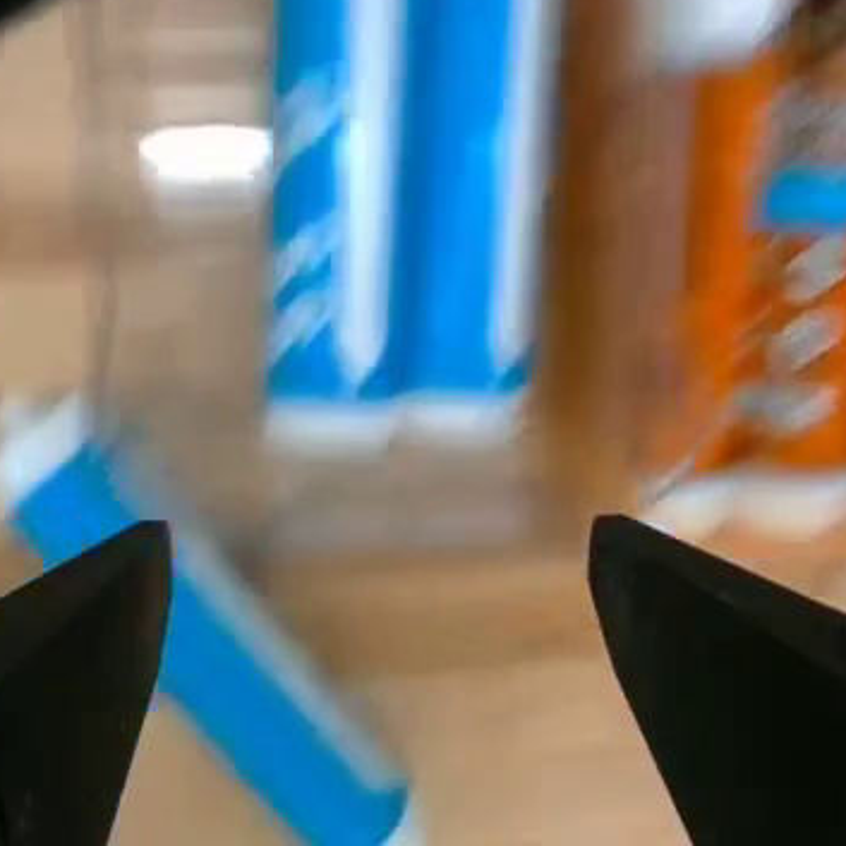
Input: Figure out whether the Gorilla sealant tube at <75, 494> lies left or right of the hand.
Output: left
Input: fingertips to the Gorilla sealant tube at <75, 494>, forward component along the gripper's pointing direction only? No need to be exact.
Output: 150 mm
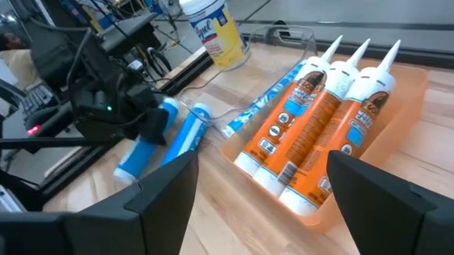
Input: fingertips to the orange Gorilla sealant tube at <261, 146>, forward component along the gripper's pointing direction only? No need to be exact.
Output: 233 mm
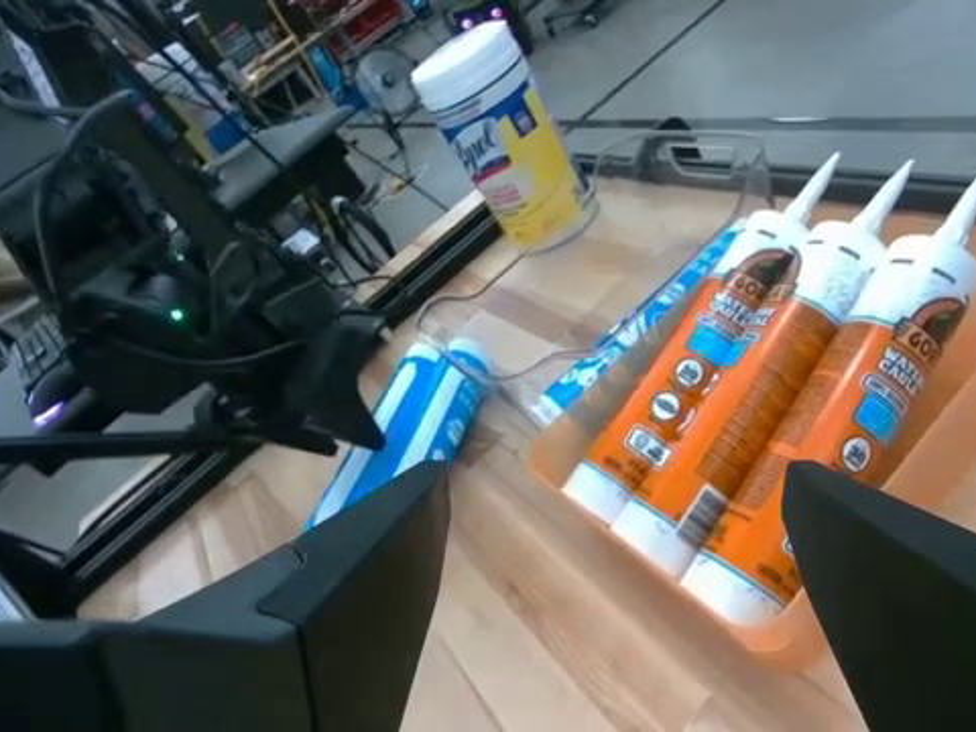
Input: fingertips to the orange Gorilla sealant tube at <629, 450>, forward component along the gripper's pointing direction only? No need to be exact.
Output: 232 mm
